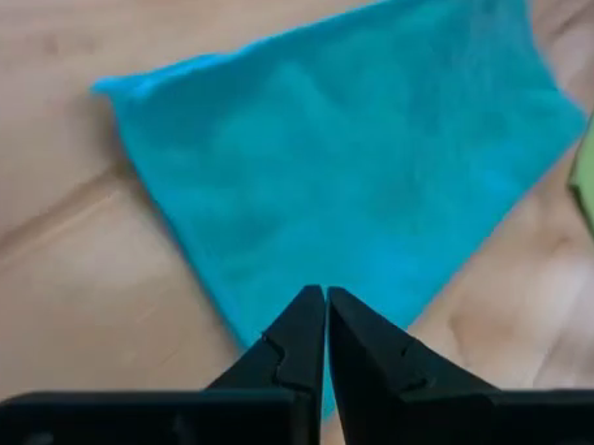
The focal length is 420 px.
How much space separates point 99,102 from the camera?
0.130 m

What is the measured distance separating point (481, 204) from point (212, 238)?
0.170m

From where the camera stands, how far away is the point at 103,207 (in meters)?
0.128

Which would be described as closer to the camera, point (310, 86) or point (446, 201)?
point (310, 86)

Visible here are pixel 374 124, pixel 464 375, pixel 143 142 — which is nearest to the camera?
pixel 464 375

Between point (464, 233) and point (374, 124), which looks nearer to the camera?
point (374, 124)

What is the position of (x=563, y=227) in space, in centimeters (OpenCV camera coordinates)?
(19.8, 0.3, 31.7)

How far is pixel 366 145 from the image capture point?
0.642ft

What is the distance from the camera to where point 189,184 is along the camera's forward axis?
0.470 feet

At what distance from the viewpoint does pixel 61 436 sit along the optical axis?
35mm

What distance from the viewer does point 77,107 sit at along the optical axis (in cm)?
12.6

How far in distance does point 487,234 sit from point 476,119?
0.069m

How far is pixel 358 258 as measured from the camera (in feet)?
0.609

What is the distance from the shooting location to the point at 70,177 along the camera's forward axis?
12.3cm

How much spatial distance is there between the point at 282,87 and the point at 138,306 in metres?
0.099

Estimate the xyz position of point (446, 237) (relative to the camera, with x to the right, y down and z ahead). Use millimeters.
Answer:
(79, 8, 224)

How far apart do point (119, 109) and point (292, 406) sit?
12.0 cm

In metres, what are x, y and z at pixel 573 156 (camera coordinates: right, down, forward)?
(0.219, -0.052, 0.338)

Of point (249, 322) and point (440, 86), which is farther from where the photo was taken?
point (440, 86)

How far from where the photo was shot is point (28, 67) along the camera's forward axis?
0.389ft

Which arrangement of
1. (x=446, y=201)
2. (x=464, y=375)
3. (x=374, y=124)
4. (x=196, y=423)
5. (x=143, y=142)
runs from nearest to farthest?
(x=196, y=423) < (x=464, y=375) < (x=143, y=142) < (x=374, y=124) < (x=446, y=201)

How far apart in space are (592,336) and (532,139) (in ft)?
0.555

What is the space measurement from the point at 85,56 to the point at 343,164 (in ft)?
0.348
